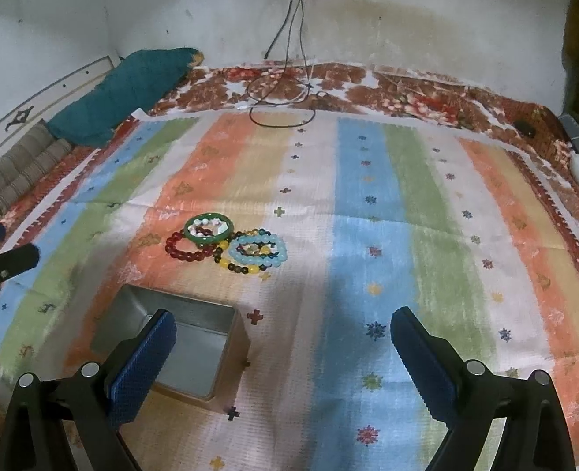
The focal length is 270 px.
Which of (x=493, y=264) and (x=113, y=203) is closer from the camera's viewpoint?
(x=493, y=264)

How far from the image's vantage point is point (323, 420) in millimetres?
211

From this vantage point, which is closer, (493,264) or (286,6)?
(493,264)

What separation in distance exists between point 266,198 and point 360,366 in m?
0.290

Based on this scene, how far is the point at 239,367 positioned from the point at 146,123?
79.5 cm

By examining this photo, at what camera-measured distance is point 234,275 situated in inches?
13.36

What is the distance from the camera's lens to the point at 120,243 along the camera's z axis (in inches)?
14.70

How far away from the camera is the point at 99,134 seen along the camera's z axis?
0.656 m

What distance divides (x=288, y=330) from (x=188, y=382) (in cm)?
12.4

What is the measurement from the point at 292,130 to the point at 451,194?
377 millimetres

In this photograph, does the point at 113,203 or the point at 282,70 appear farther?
the point at 282,70

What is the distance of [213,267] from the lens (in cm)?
34.8

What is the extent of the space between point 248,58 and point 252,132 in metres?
0.561

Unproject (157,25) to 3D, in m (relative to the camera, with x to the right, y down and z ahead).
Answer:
(-0.572, -0.919, 0.810)

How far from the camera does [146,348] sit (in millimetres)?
82

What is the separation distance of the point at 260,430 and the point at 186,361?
4.24 inches

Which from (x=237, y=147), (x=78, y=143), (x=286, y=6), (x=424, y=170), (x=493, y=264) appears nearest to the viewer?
(x=493, y=264)

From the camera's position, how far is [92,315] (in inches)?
10.97

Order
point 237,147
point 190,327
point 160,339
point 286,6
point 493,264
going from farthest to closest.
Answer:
point 286,6, point 237,147, point 493,264, point 190,327, point 160,339

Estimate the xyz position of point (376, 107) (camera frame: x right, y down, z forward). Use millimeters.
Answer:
(259, -379, 711)

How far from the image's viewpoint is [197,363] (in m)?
0.254

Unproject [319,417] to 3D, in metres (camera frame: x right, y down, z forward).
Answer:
(0.029, 0.171, 0.214)

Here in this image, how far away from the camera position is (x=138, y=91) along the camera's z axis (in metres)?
0.741
